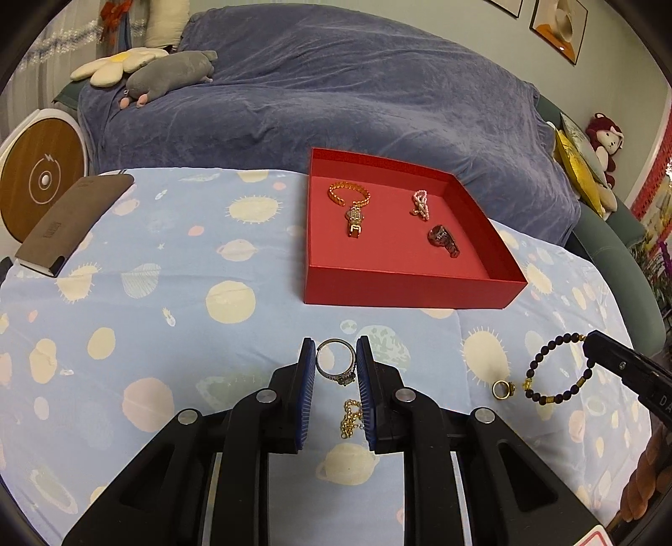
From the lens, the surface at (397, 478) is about 14.5 cm away.
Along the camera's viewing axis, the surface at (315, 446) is 15.4 cm out.
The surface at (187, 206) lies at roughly 28.2 cm from the camera.
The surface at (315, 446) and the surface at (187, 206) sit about 30.2 cm from each other.
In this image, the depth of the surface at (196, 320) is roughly 19.5 cm.
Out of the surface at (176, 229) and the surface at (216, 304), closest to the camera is the surface at (216, 304).
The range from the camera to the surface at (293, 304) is 22.6 cm.
